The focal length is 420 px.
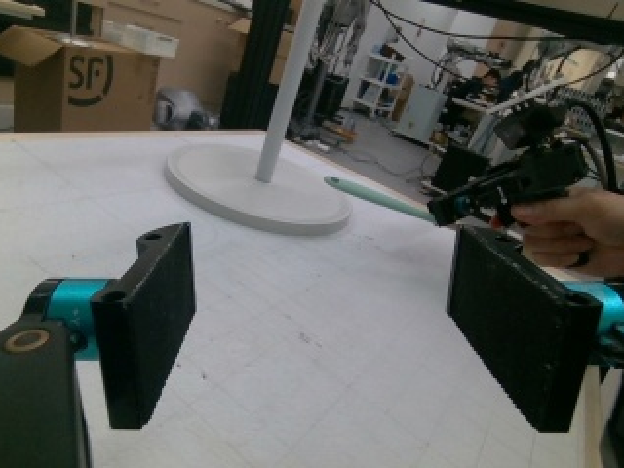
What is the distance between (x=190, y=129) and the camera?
2428 mm

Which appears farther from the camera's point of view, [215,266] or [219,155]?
[219,155]

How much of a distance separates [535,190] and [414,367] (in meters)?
0.191

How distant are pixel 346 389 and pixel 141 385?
0.183 metres

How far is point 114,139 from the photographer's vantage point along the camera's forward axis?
0.467m

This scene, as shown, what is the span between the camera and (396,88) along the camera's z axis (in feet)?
15.269

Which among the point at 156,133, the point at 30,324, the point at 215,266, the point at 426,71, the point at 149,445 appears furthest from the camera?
the point at 426,71

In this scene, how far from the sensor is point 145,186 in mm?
383

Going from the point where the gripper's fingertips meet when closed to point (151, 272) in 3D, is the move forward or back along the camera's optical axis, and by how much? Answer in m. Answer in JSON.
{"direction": "back", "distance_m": 0.035}

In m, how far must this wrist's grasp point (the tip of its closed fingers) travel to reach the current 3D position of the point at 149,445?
0.119

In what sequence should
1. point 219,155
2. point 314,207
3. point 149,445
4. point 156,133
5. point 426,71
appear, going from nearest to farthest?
point 149,445 < point 314,207 < point 219,155 < point 156,133 < point 426,71

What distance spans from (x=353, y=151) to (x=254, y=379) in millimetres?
3521

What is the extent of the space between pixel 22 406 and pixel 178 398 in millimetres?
159

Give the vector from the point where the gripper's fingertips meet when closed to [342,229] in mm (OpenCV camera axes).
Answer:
(29, -12, 329)

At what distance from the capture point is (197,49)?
9.849 feet

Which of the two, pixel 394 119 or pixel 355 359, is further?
pixel 394 119

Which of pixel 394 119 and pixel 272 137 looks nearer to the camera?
pixel 272 137

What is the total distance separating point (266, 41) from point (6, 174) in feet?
4.330

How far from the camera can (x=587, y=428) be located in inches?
10.93

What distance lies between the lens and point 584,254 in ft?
1.299

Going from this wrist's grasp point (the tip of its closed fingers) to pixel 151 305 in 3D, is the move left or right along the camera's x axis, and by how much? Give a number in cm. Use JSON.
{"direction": "left", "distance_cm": 3.2}

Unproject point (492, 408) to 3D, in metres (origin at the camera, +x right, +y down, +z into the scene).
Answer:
(0.109, 0.106, 0.265)

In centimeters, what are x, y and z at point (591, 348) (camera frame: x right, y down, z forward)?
(4.6, 1.9, 7.2)

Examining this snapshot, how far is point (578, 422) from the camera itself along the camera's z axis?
0.923ft

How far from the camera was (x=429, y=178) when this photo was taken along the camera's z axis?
3493 mm

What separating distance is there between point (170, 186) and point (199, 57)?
3.000 m

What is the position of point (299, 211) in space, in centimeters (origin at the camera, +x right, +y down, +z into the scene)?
(-1.3, -2.2, 41.7)
